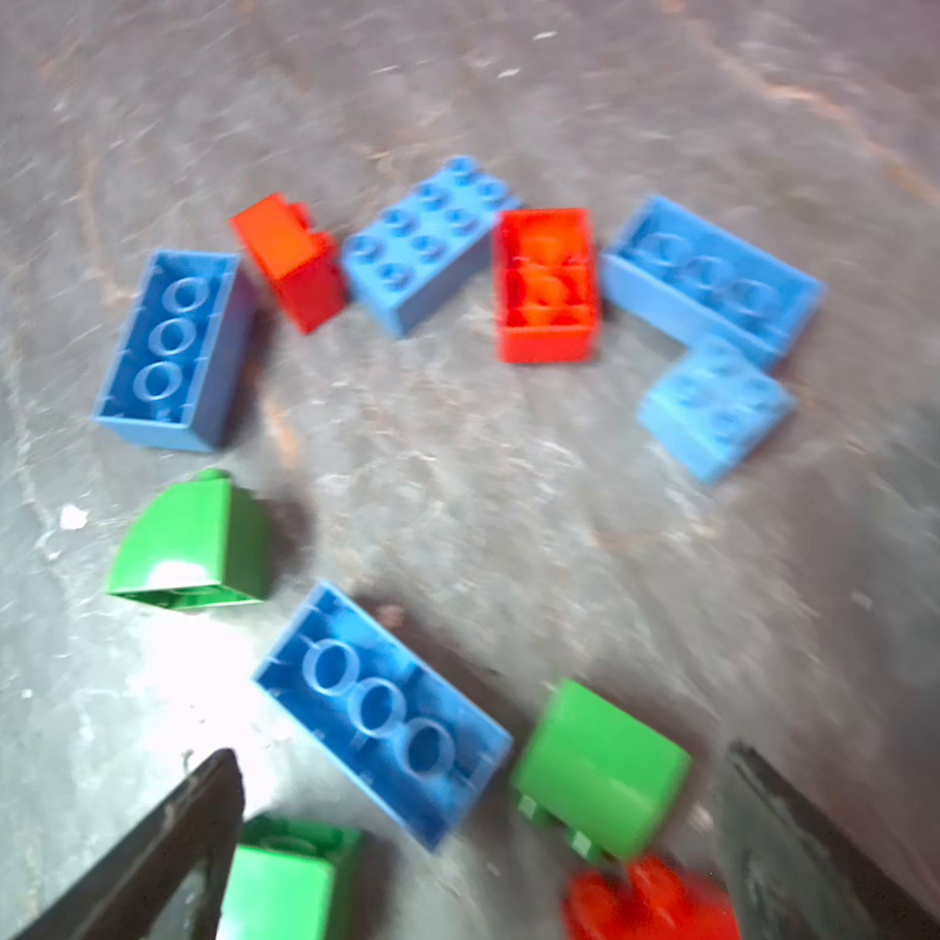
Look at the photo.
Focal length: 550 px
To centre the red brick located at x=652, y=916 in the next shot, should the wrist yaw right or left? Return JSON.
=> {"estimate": "right"}
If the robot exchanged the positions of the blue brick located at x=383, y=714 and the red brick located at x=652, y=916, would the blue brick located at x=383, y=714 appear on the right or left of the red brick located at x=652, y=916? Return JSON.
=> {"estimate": "right"}
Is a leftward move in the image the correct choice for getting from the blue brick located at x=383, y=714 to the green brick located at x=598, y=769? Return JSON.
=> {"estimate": "no"}
